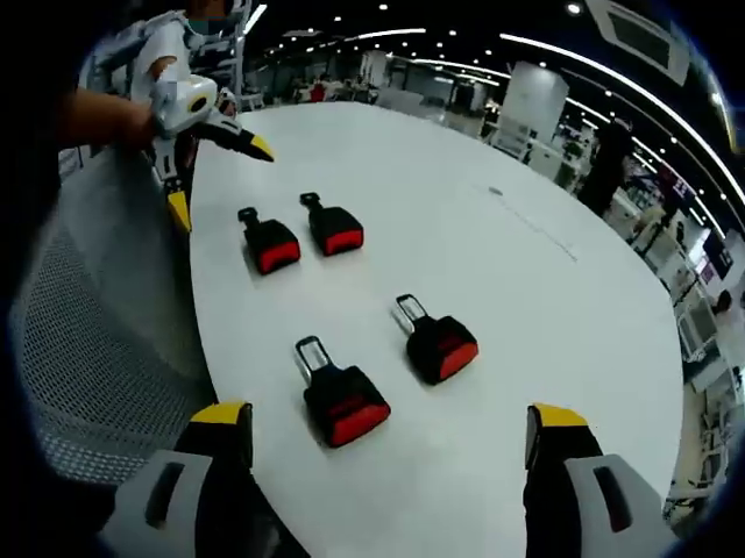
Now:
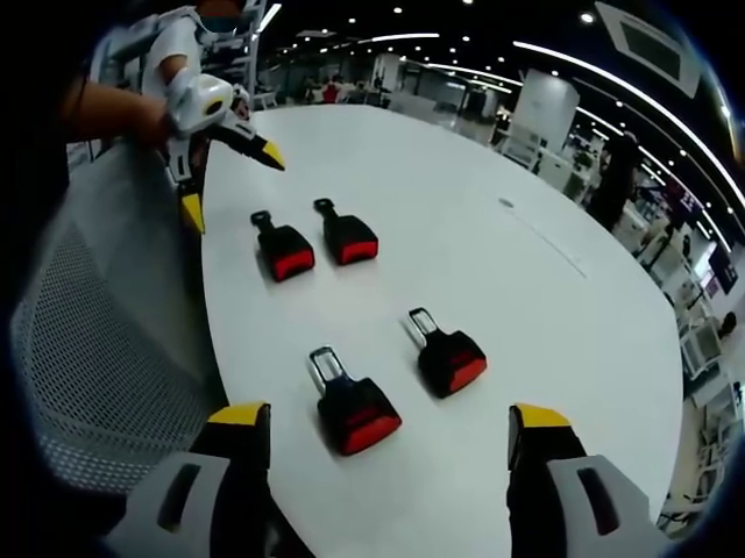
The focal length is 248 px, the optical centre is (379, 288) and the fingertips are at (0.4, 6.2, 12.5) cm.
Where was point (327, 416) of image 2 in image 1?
[313, 406]
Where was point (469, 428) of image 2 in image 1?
[462, 415]
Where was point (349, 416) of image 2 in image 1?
[335, 406]
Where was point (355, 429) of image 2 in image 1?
[342, 419]
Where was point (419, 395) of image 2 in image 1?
[409, 383]
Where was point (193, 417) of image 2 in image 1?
[183, 412]
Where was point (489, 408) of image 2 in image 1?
[483, 394]
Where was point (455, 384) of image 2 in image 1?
[446, 370]
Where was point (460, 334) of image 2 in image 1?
[449, 319]
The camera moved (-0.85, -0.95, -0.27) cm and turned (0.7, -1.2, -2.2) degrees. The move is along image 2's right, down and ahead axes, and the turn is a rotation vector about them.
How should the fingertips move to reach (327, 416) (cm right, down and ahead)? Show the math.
Same point in image 1: (313, 406)
Lens distortion: too large to triangulate
Estimated depth ≈ 16.3 cm
Right of the camera ≈ -3.9 cm
Down from the camera ≈ 9.5 cm
From the fingertips = (right, down, depth) - fingertips = (-3.9, 9.5, 16.3) - (0.4, 6.2, 12.5) = (-4.3, 3.3, 3.8) cm
Between the fingers? no
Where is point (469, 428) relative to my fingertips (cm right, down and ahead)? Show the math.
Same point in image 1: (462, 415)
Lens distortion: too large to triangulate
Estimated depth ≈ 18.5 cm
Right of the camera ≈ 8.0 cm
Down from the camera ≈ 12.5 cm
From the fingertips = (right, down, depth) - fingertips = (8.0, 12.5, 18.5) - (0.4, 6.2, 12.5) = (7.6, 6.3, 6.0) cm
Between the fingers? no
